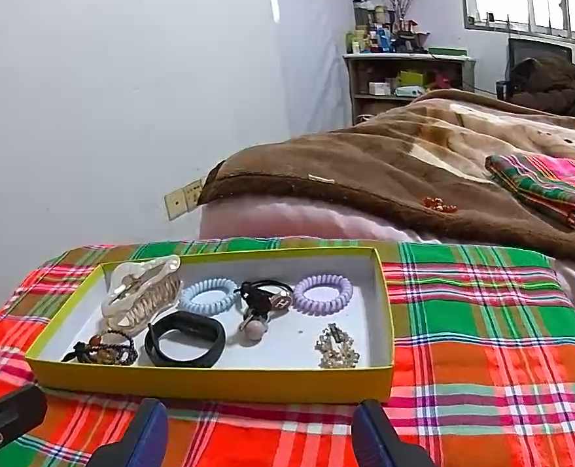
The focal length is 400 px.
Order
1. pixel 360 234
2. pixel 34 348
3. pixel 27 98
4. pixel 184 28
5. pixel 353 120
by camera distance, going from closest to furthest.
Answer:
pixel 34 348
pixel 360 234
pixel 27 98
pixel 184 28
pixel 353 120

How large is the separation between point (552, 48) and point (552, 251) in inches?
88.17

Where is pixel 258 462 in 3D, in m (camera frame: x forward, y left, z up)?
(0.202, 0.015, -0.129)

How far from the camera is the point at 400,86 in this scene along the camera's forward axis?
227.8cm

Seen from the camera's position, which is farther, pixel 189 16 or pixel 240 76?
pixel 240 76

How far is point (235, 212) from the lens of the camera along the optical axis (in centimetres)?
62.6

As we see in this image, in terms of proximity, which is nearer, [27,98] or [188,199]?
[27,98]

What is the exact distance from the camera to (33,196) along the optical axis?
91.1cm

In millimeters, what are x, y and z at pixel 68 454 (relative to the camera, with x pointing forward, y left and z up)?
(209, 146, -143)

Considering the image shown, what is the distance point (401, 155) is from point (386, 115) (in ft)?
1.279

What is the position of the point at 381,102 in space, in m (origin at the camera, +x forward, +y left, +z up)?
(2.352, -0.579, 0.821)

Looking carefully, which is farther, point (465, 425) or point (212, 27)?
point (212, 27)

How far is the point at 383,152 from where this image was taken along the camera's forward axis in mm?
714

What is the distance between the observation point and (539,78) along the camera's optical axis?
1785 millimetres

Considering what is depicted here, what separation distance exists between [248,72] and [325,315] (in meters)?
1.469

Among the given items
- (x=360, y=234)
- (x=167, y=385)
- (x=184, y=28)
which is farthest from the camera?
(x=184, y=28)

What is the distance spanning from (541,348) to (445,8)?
261.1 cm

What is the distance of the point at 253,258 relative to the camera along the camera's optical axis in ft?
1.217

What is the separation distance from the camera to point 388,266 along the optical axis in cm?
38.5

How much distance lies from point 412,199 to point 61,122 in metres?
0.906

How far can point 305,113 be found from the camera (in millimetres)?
1974

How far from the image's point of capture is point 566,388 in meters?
0.217

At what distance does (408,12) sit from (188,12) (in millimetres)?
1668
